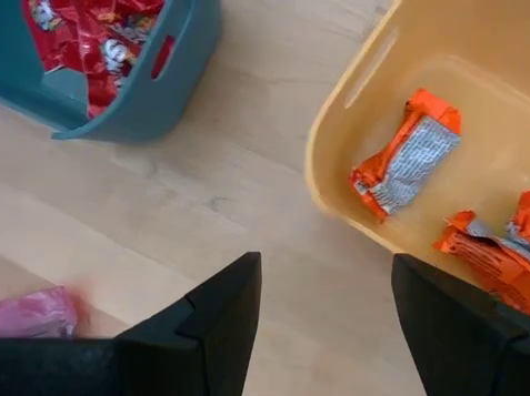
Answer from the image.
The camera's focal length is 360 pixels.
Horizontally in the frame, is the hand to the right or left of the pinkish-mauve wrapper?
right
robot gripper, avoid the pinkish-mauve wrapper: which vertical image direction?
up
